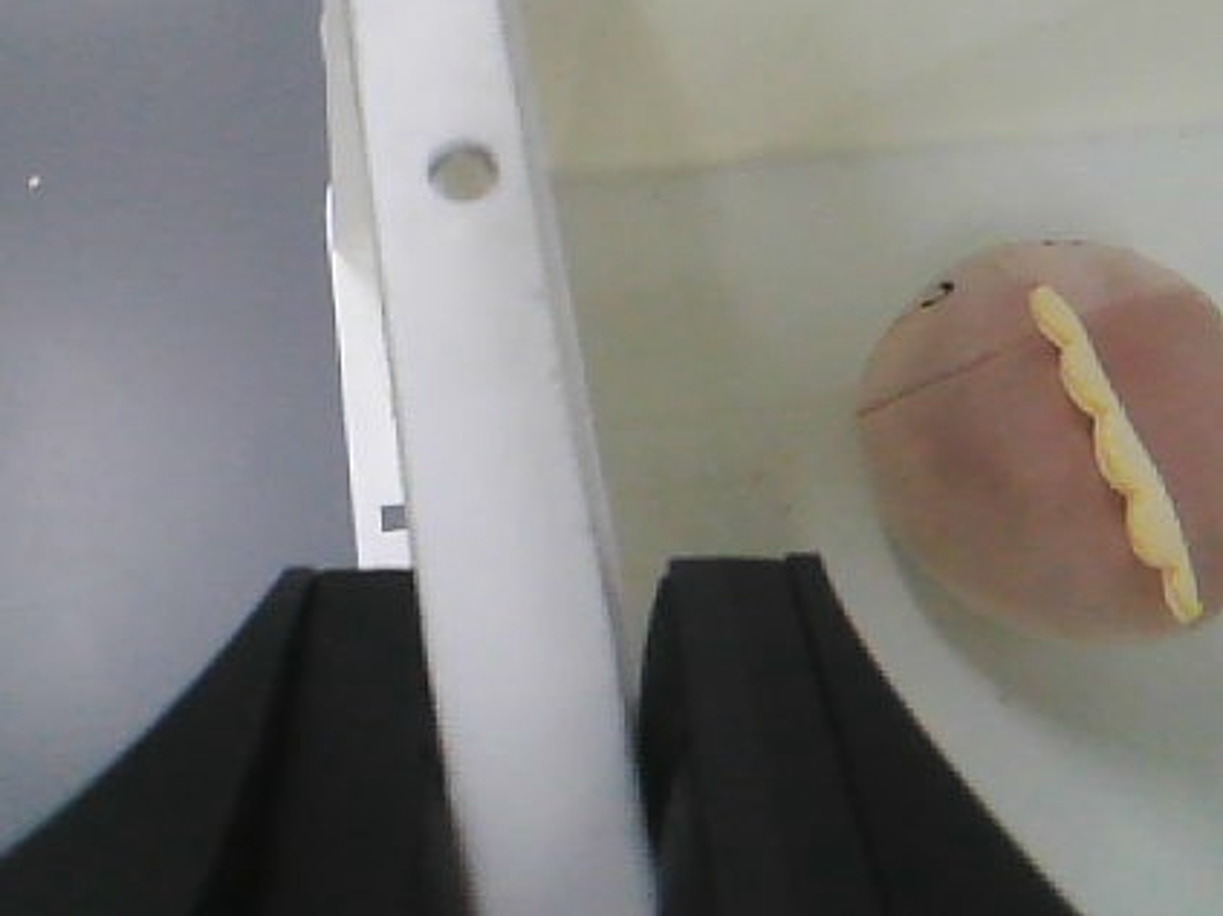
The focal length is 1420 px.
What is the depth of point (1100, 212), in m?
0.377
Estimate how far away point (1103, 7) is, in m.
0.329
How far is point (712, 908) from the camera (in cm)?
7.5
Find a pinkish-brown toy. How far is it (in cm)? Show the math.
Location: (1062, 431)
Opposite edges: (1059, 244), (1059, 634)
Span in pixels = 634 - 244 = 390 px
True span ≈ 8.0 cm
Depth = focal length * true span / span in pixels = 1420 * 8.0 / 390 = 29.1 cm
